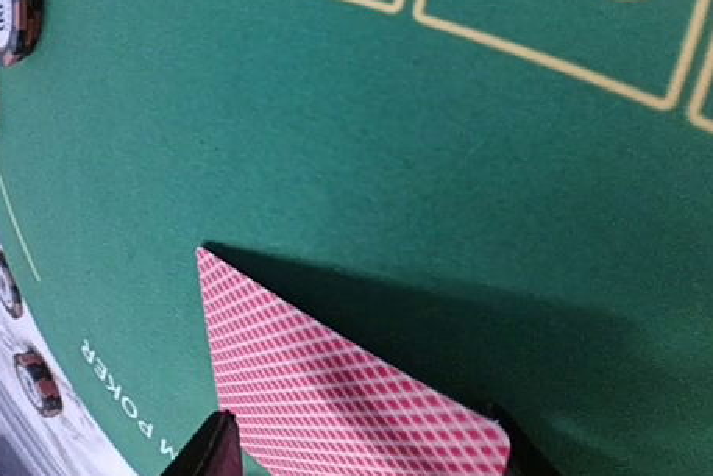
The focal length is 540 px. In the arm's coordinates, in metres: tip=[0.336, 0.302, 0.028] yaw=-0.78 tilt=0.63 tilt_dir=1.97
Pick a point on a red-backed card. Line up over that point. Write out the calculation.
Red-backed card: at (398, 464)
Going straight down, the gripper lands at: (372, 422)
Error right in the picture ≈ 0.007 m
Error up in the picture ≈ -0.009 m
Picture right, in the arm's axes = (cos(yaw), sin(yaw)) = (cos(-0.78), sin(-0.78)) = (0.711, -0.703)
Picture up, in the arm's axes = (-sin(yaw), cos(yaw)) = (0.703, 0.711)
Move = error right × picture right + error up × picture up = 0.007 × (0.711, -0.703) + (-0.009) × (0.703, 0.711) = (-0.001, -0.011) m
Goal = tip + move = (0.336, 0.302) + (-0.001, -0.011) = (0.335, 0.291) m
Length of the move = √((-0.001)² + (-0.011)²) = 0.011 m
Lined up to begin with (within 0.02 m)? 0.011 < 0.02, so yes
